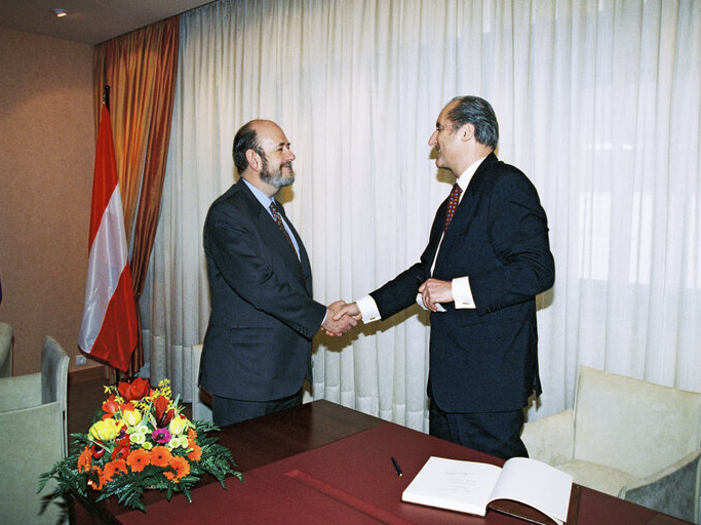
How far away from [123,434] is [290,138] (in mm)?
3068

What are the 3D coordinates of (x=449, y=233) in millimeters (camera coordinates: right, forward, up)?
(387, 2257, 115)

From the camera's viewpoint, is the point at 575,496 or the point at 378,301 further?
the point at 378,301

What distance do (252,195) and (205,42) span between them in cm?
285

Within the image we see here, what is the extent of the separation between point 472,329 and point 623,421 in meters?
0.84

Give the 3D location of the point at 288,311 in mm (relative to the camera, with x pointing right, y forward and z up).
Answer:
(-267, 2482, -211)

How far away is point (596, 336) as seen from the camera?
2.90 meters

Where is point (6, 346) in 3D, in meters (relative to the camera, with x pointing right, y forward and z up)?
(-1.96, 3.26, -0.48)

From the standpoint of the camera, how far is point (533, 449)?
2.42 meters

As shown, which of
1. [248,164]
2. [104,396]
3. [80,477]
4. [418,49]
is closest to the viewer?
[80,477]

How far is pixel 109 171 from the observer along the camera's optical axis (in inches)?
196

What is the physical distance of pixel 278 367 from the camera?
249cm

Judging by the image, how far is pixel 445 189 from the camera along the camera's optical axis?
339 cm

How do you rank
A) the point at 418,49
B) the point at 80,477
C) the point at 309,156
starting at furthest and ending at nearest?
the point at 309,156, the point at 418,49, the point at 80,477

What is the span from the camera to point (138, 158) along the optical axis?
535 centimetres

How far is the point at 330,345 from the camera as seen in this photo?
4026 millimetres

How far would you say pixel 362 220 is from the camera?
149 inches

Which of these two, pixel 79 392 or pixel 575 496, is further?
pixel 79 392

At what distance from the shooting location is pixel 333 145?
13.0 feet

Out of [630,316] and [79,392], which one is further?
[79,392]

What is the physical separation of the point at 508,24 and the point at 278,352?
83.9 inches

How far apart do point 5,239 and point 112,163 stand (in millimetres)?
1317

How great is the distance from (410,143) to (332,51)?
3.11 feet
